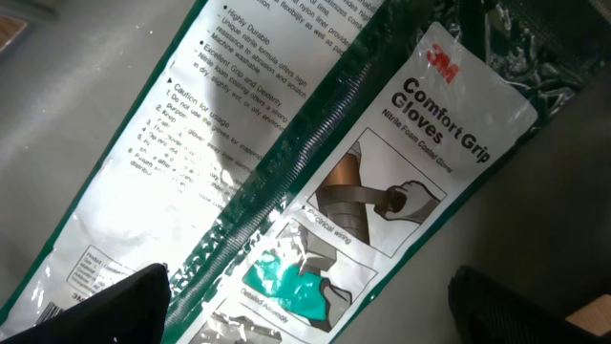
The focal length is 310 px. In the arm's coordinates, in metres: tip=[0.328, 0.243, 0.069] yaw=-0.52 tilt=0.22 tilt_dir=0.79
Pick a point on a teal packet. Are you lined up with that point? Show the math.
Teal packet: at (329, 115)
Spot straight below the gripper: (299, 220)
Offset right in the image ≈ 0.013 m
Offset up in the image ≈ 0.048 m
Image right, in the arm's axes = (cos(yaw), sin(yaw)) = (cos(-0.52), sin(-0.52)) = (0.868, -0.497)
Image up, in the arm's axes = (-sin(yaw), cos(yaw)) = (0.497, 0.868)
Move = offset right * image right + offset up * image up = 0.013 * (0.868, -0.497) + 0.048 * (0.497, 0.868) = (0.035, 0.035) m
Target = tip + move = (0.328, 0.243) + (0.035, 0.035) = (0.363, 0.278) m
Length of the move = sqrt(0.035^2 + 0.035^2) = 0.049 m
Lined up (within 0.02 m)? 0.049 >= 0.02, so no
